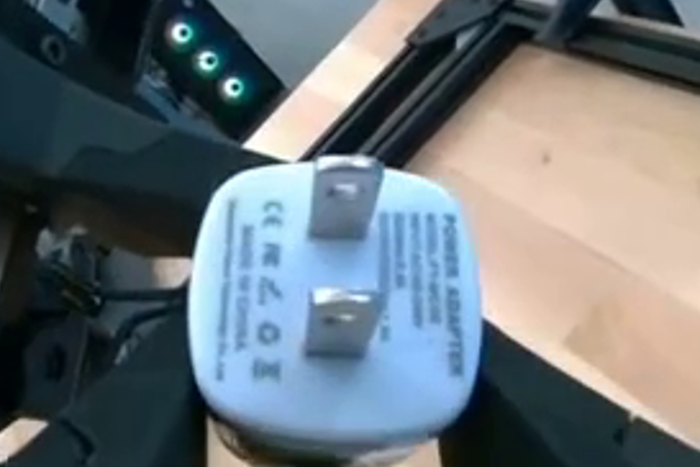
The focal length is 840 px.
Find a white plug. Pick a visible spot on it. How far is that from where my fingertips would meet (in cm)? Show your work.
Where the fingertips would meet: at (333, 354), depth ≈ 10.9 cm
White plug: at (337, 286), depth ≈ 8.9 cm
Ahead = object depth − fingertip depth = 8.9 − 10.9 = -2.0 cm
Right of the fingertips ≈ -0.2 cm
Down from the fingertips ≈ -1.1 cm
Total distance = √(ahead² + right² + down²) = √((-2.0)² + (-0.2)² + (-1.1)²) = 2.3 cm
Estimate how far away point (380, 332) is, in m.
0.087
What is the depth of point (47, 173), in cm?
13.1
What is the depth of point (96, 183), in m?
0.129
